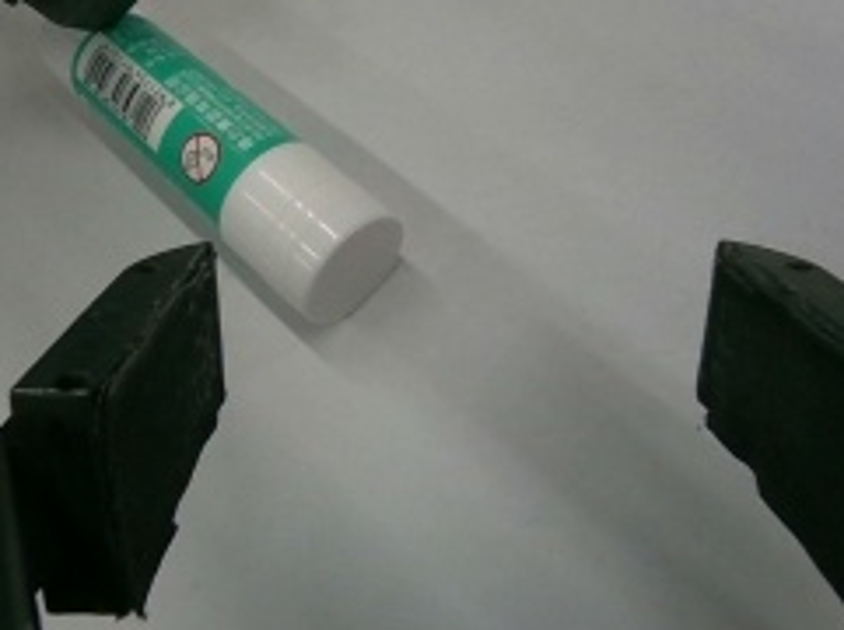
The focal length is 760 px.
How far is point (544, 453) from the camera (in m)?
0.14
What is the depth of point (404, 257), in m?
0.16
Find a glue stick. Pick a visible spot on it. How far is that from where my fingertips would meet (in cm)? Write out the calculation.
Where the fingertips would meet: pixel (457, 299), depth: about 11.2 cm
Glue stick: pixel (302, 225), depth: about 13.9 cm
Ahead = object depth - fingertip depth = 13.9 - 11.2 = 2.7 cm
Right of the fingertips: about -2.6 cm
Down from the fingertips: about -1.1 cm
Straight-line distance = sqrt(ahead^2 + right^2 + down^2) = sqrt(2.7^2 + (-2.6)^2 + (-1.1)^2) = 3.9 cm
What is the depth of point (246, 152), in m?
0.14
